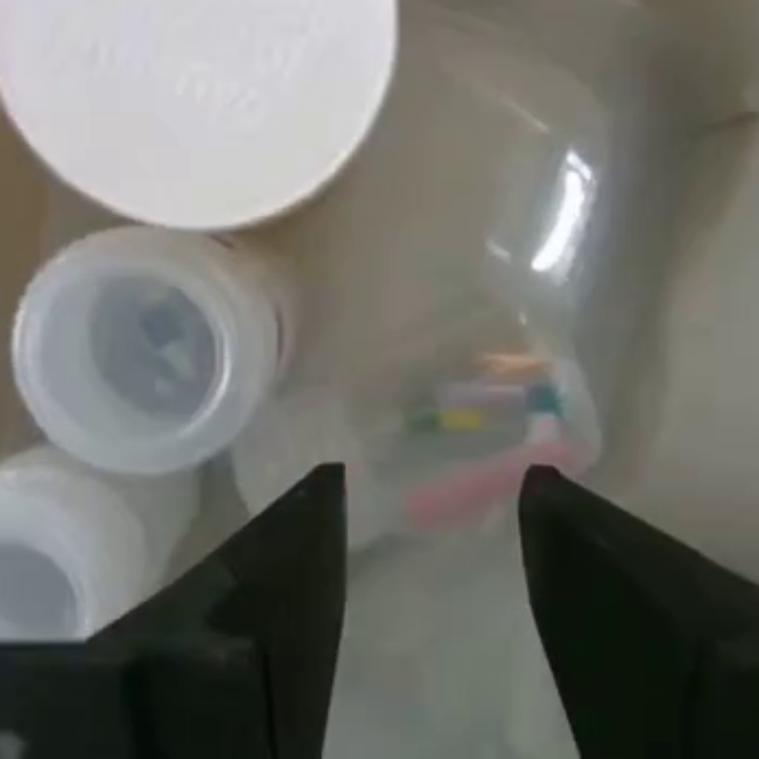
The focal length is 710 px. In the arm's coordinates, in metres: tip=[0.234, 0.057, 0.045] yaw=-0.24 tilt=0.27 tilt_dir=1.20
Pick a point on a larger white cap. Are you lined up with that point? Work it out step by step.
Larger white cap: pixel (187, 82)
Going straight down, the gripper lands at: (409, 439)
Offset right in the picture ≈ -0.033 m
Offset up in the picture ≈ 0.056 m
Picture right, in the arm's axes = (cos(yaw), sin(yaw)) = (cos(-0.24), sin(-0.24)) = (0.971, -0.238)
Picture up, in the arm's axes = (-sin(yaw), cos(yaw)) = (0.238, 0.971)
Move = offset right × picture right + offset up × picture up = -0.033 × (0.971, -0.238) + 0.056 × (0.238, 0.971) = (-0.019, 0.062) m
New position = tip + move = (0.234, 0.057) + (-0.019, 0.062) = (0.215, 0.119) m
Length of the move = √((-0.019)² + 0.062²) = 0.065 m
Lined up (within 0.02 m)? 0.065 ≥ 0.02, so no
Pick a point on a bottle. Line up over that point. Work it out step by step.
Bottle: pixel (464, 388)
Going straight down, the gripper lands at: (409, 439)
Offset right in the picture ≈ 0.012 m
Offset up in the picture ≈ 0.011 m
Picture right, in the arm's axes = (cos(yaw), sin(yaw)) = (cos(-0.24), sin(-0.24)) = (0.971, -0.238)
Picture up, in the arm's axes = (-sin(yaw), cos(yaw)) = (0.238, 0.971)
Move = offset right × picture right + offset up × picture up = 0.012 × (0.971, -0.238) + 0.011 × (0.238, 0.971) = (0.014, 0.008) m
New position = tip + move = (0.234, 0.057) + (0.014, 0.008) = (0.248, 0.065) m
Length of the move = √(0.014² + 0.008²) = 0.016 m
Already lined up (within 0.02 m)? 0.016 < 0.02, so yes
